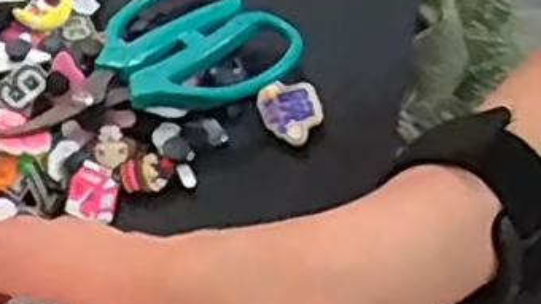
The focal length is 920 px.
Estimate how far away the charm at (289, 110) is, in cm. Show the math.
Opposite edges: (258, 111), (323, 112)
Physical size ≈ 2.9 cm
Size in pixels = √((323 - 258)² + (112 - 111)²) = 65 px
Depth = focal length · physical size / size in pixels = 920 · 2.9 / 65 = 41.0 cm
